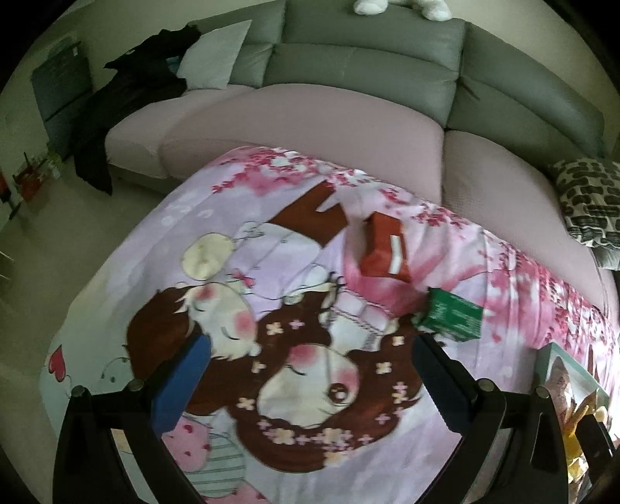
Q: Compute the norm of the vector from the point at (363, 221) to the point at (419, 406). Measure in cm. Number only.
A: 22.1
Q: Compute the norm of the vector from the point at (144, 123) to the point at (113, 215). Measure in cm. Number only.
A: 51.0
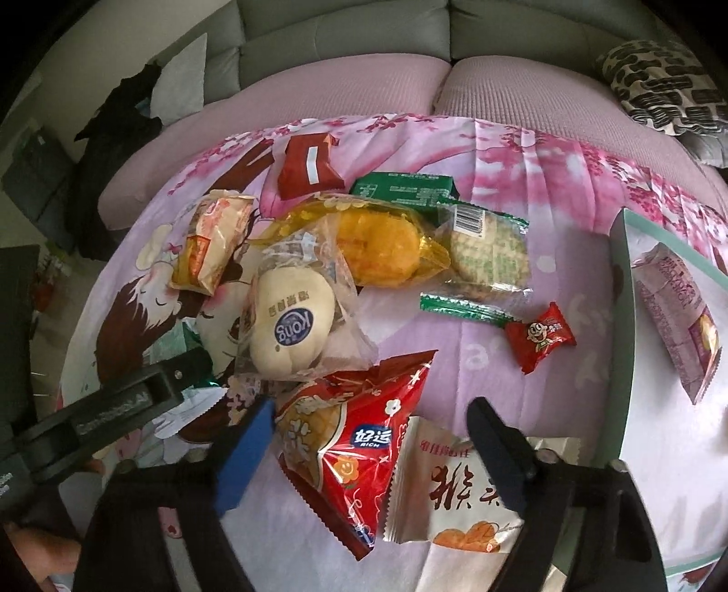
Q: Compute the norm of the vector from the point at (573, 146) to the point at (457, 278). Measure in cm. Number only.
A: 25.3
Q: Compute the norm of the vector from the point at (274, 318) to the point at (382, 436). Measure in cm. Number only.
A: 6.1
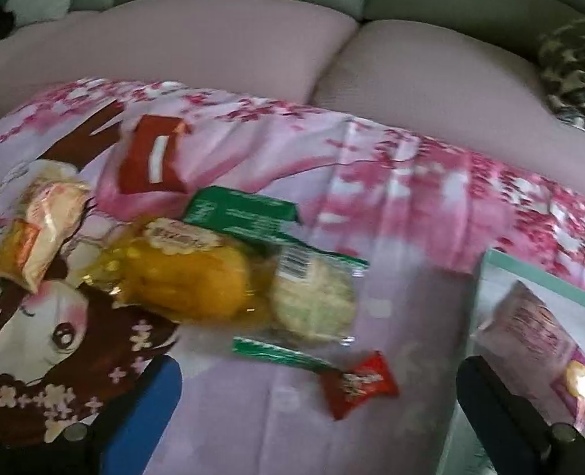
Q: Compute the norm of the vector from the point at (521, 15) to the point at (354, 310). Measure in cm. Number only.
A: 90.1
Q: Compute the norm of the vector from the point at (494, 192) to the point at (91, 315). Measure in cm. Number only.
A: 34.7
